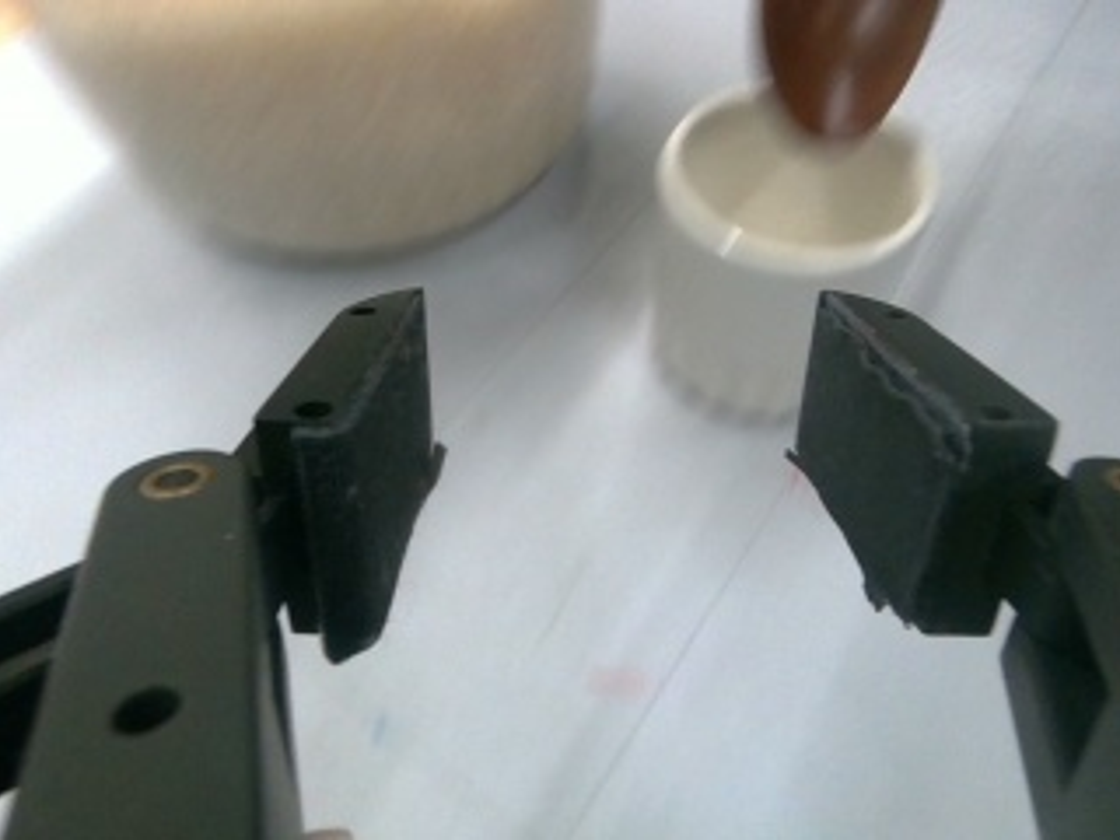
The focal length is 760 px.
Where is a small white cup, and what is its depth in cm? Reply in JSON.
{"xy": [792, 194], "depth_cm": 21.3}
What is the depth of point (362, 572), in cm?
8.5
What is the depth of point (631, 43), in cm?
32.2
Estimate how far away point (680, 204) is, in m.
0.173
